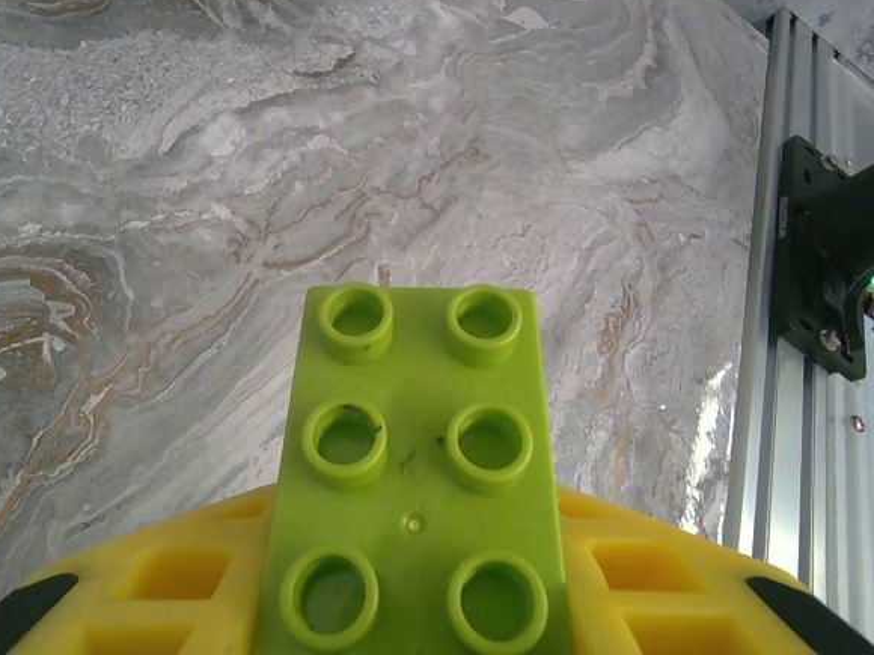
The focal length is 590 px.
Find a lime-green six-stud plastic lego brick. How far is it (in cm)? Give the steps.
Position in the image: (413, 542)
Edge pixels: (281, 469), (552, 469)
Size in the image = 552 − 281 = 271 px
Real size ≈ 3.0 cm
Distance = focal length × real size / size in the image = 590 × 3.0 / 271 = 6.5 cm
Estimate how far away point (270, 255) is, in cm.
23.4
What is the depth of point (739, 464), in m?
0.29
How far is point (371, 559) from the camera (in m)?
0.06
